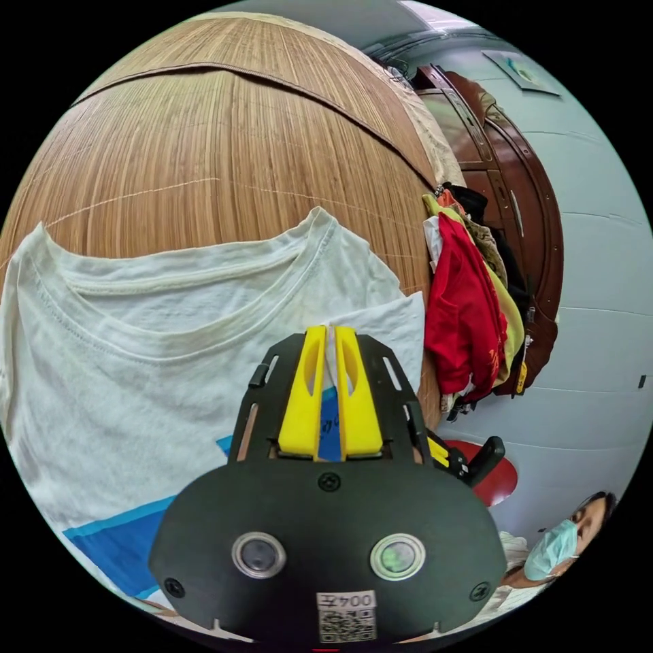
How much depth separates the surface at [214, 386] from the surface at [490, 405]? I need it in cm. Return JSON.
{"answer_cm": 114.1}
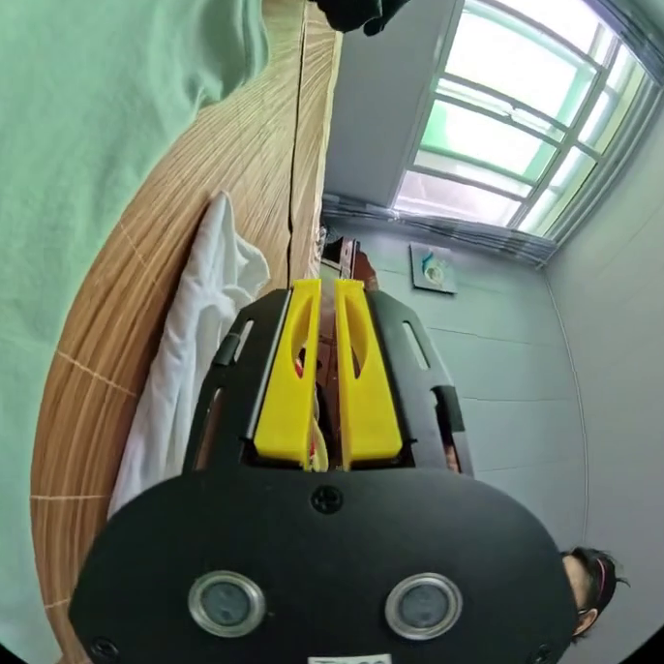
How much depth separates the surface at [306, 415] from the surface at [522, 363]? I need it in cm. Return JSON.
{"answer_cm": 225.7}
